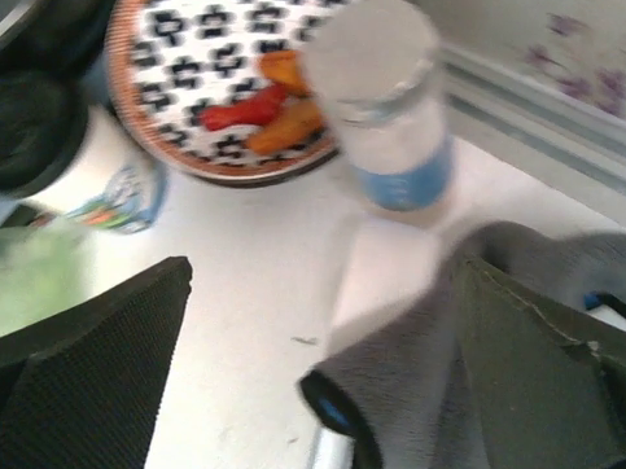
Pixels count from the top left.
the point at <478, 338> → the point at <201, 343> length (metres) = 0.252
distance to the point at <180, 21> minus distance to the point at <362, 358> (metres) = 0.144
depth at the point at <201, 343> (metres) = 0.346
